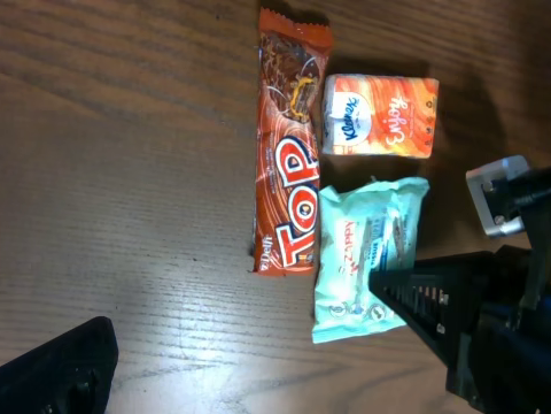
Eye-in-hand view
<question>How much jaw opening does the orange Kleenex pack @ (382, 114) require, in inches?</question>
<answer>I'd estimate 2.0 in.</answer>
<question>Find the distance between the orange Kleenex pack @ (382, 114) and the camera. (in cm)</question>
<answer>The depth is 24.4 cm.</answer>
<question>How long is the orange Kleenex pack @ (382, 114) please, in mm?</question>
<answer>Probably 75 mm.</answer>
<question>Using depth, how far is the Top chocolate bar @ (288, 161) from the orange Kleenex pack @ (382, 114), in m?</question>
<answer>Roughly 0.069 m.</answer>
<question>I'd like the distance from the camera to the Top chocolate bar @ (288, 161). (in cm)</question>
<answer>24.8 cm or so.</answer>
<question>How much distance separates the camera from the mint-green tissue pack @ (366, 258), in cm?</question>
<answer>It's roughly 26.1 cm from the lens.</answer>
